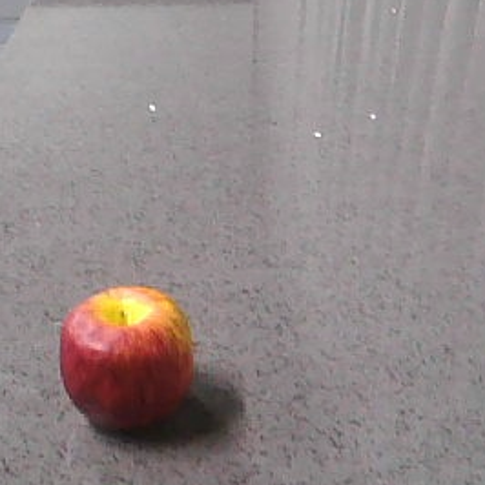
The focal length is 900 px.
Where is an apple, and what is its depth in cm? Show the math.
Position in the image: (128, 365)
Edge pixels: (126, 287), (126, 429)
Apparent span = 429 − 287 = 142 px
Actual span ≈ 7.5 cm
Depth = focal length × actual span / apparent span = 900 × 7.5 / 142 = 47.5 cm
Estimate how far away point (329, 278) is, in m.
0.62
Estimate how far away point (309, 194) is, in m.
0.75
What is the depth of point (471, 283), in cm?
61.9
